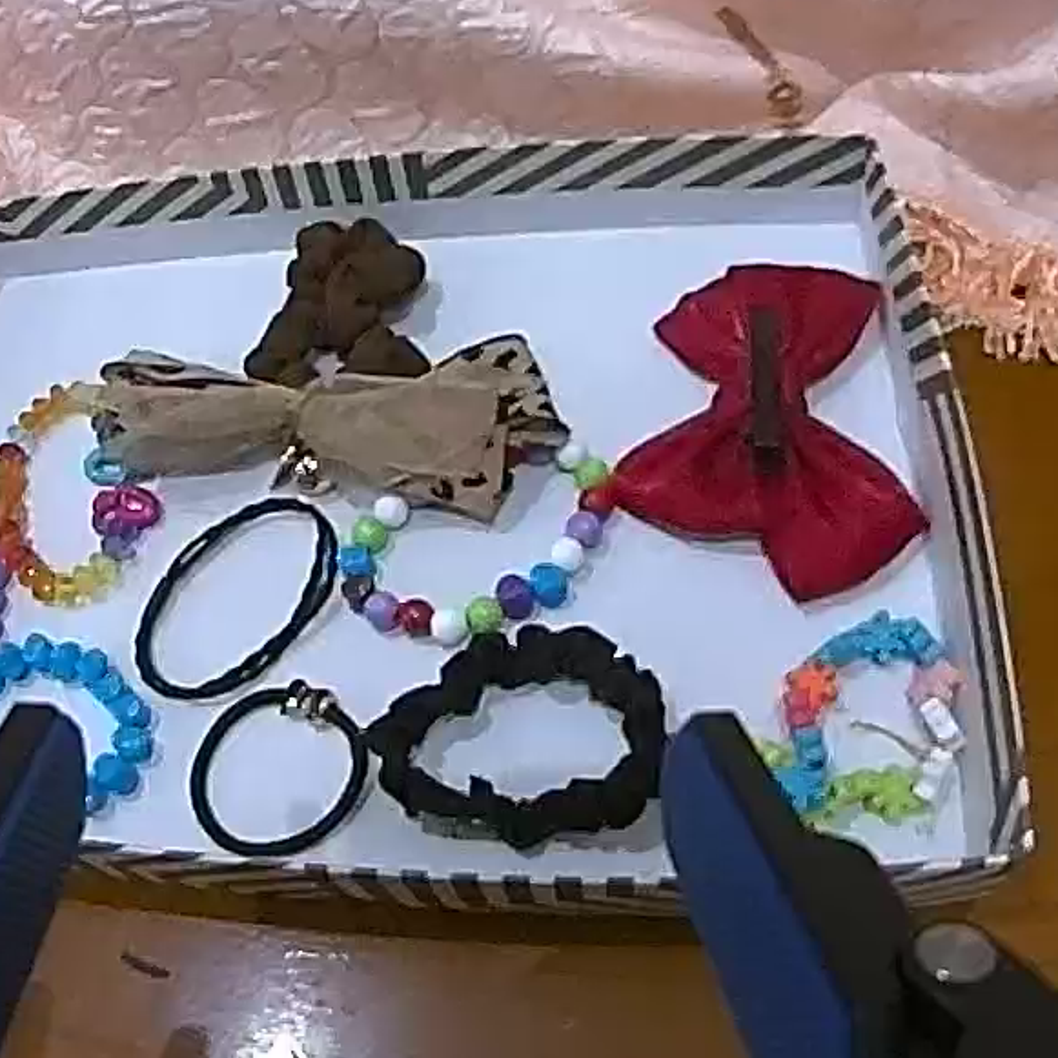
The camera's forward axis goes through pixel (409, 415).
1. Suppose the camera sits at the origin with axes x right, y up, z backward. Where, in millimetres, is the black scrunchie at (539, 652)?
42, -52, -264
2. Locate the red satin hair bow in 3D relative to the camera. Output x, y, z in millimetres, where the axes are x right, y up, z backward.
111, 29, -298
